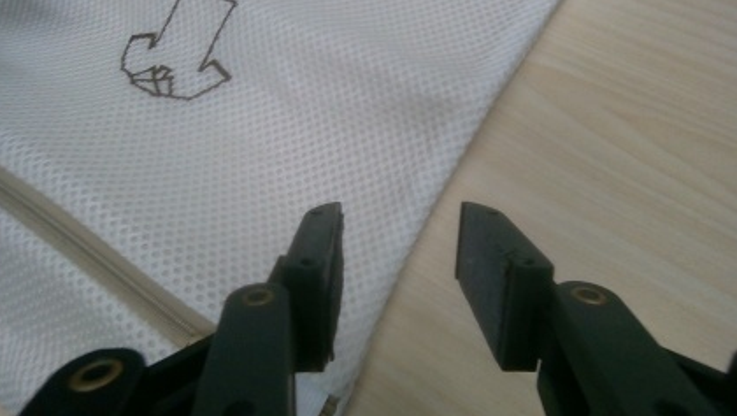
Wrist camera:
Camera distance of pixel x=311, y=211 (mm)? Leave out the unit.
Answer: 98
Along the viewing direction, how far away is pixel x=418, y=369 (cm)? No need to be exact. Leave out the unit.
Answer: 14
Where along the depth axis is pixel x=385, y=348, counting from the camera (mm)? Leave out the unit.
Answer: 140
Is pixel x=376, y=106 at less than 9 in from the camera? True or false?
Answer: True.
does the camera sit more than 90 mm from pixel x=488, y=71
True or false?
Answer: True.
